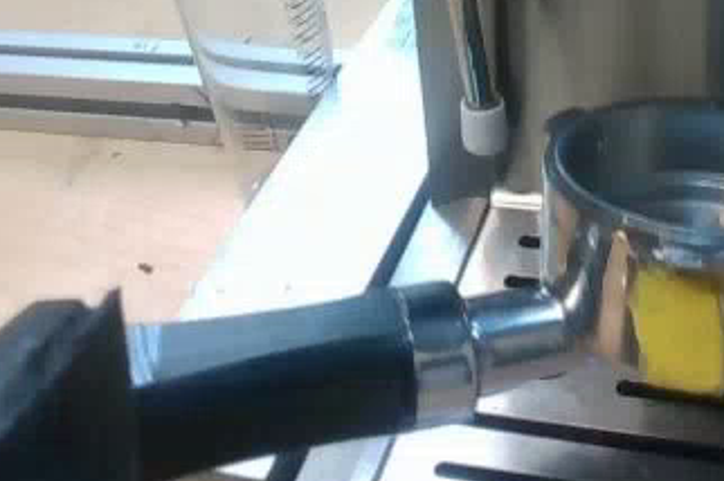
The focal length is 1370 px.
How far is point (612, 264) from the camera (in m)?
0.252
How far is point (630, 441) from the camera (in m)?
0.323
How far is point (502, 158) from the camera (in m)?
0.393
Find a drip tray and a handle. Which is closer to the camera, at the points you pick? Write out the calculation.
Drip tray: at (585, 466), depth ≈ 31.5 cm
Handle: at (369, 365), depth ≈ 24.6 cm
Compare the depths: 24.6 < 31.5
Answer: handle
